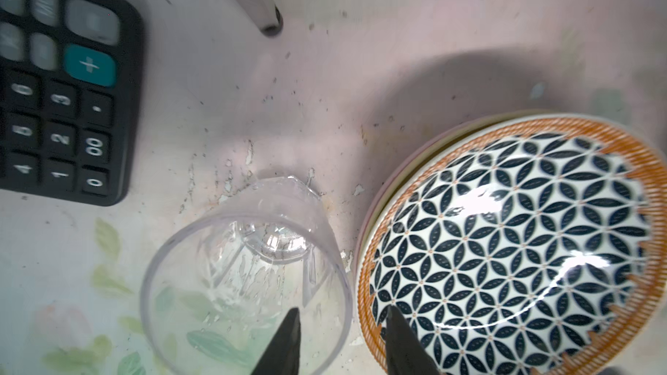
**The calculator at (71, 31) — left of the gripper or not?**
yes

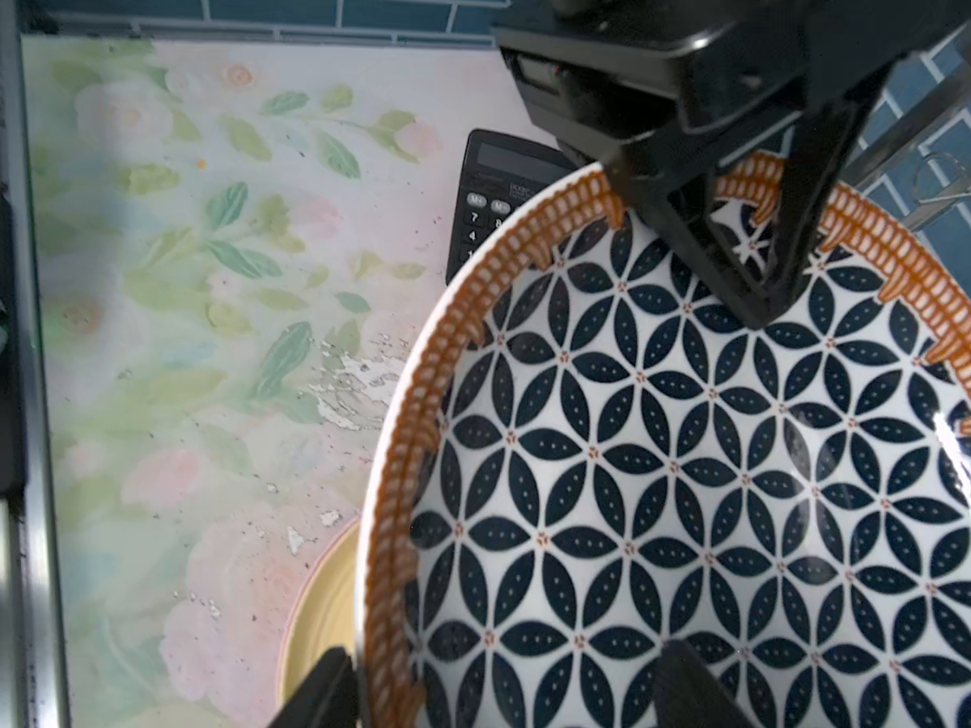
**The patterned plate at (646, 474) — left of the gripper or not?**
no

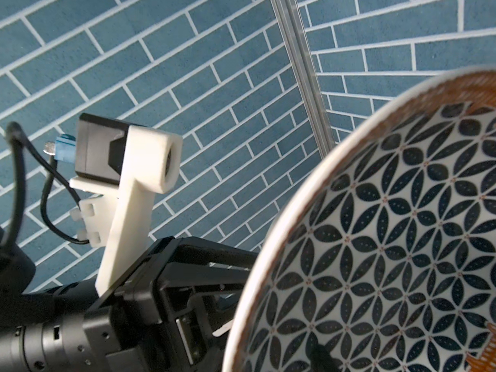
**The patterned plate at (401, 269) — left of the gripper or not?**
no

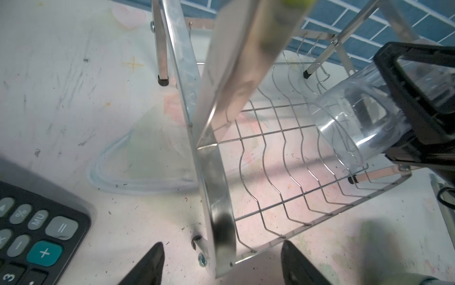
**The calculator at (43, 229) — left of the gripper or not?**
yes

